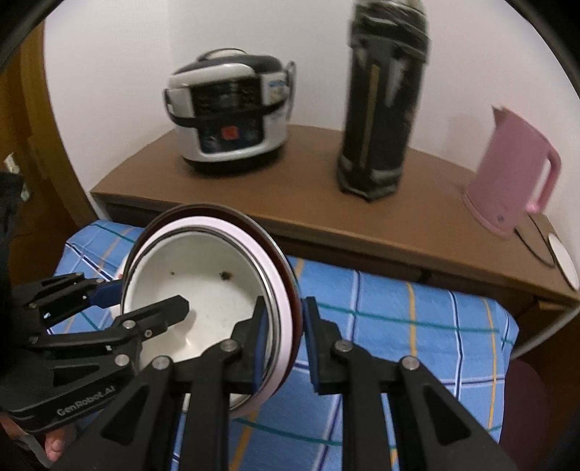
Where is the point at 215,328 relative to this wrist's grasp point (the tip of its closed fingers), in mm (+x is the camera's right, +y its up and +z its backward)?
(-48, -20, -14)

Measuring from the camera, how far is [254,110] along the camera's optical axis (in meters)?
0.280

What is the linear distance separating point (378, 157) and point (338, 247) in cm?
14.0

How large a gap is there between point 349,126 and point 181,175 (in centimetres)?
31.0

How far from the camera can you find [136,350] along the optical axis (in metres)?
0.081

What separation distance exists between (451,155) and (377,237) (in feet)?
1.566

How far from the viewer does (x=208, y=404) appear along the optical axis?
0.160ft

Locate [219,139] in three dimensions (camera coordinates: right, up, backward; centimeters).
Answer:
(-9.8, 16.8, -30.5)

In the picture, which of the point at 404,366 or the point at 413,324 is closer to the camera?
the point at 404,366

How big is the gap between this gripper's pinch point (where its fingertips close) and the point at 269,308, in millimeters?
30

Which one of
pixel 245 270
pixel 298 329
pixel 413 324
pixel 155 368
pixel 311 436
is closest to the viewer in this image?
pixel 155 368

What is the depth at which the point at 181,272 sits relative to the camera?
142 millimetres

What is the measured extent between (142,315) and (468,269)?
386 mm

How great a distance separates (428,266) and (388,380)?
0.267m

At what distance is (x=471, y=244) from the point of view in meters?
0.263

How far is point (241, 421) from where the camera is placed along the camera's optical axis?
17.0 centimetres

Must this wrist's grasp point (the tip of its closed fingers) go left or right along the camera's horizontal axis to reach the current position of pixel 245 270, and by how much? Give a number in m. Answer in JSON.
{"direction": "left", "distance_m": 0.025}

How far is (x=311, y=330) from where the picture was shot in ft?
0.300

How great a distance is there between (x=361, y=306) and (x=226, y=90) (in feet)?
1.133

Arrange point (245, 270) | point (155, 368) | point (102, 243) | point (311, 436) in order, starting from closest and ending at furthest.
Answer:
point (155, 368) → point (245, 270) → point (311, 436) → point (102, 243)

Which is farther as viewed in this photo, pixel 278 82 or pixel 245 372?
pixel 278 82

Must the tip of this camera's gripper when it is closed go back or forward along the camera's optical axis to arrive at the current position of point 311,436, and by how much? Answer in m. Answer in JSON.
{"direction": "forward", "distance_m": 0.031}

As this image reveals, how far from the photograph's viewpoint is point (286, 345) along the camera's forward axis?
3.79 inches

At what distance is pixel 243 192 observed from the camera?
0.332 meters

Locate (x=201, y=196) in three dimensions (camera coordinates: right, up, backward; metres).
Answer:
(-0.130, 0.082, -0.329)

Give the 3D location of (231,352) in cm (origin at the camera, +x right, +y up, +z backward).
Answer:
(-1.9, -3.9, -7.4)

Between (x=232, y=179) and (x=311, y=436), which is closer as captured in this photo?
(x=311, y=436)
